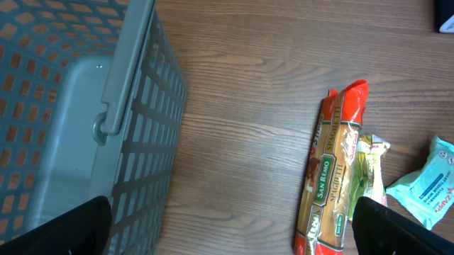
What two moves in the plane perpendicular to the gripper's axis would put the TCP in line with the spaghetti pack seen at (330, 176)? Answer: 6.0 inches right, 5.6 inches down.
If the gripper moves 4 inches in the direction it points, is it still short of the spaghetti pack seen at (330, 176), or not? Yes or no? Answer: Yes.
